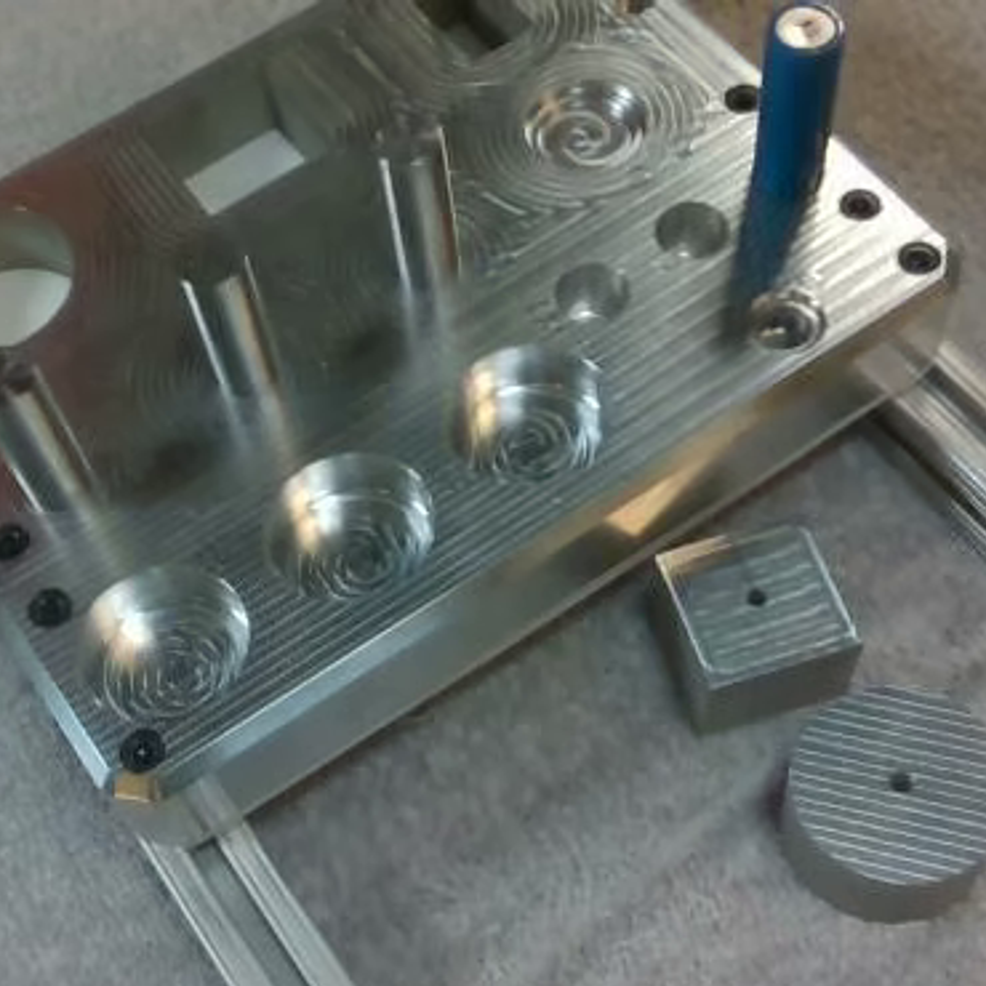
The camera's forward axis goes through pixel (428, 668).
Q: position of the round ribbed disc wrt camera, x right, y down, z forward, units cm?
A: 10.6, 3.4, 37.0
